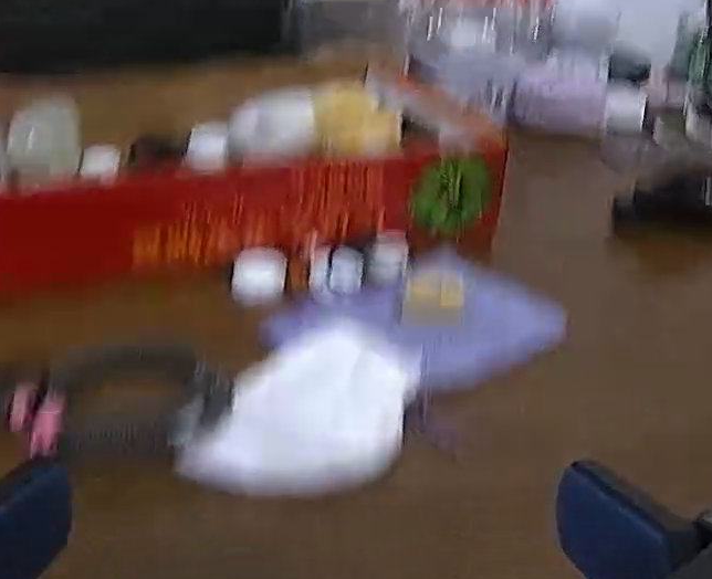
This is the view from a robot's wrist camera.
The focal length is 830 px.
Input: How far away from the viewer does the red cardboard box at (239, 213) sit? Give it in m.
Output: 0.450 m.
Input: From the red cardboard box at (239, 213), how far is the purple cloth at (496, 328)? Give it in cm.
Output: 15.3 cm.
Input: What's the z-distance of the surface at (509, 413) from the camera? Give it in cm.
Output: 37.1 cm.
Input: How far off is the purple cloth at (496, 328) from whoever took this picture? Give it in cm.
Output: 42.7 cm.
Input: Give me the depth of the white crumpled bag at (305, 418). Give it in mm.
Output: 336 mm.
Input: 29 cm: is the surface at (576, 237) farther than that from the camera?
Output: Yep.
